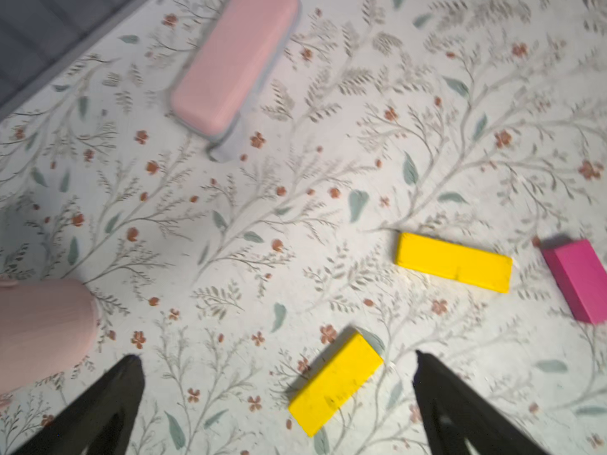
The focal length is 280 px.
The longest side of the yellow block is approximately 3.5 inches.
